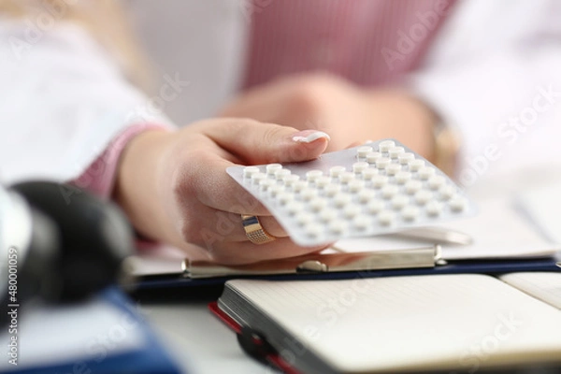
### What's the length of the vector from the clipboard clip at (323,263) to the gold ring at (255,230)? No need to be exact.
4 cm

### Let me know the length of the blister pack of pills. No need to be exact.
9 cm

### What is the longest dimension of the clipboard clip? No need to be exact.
12 cm

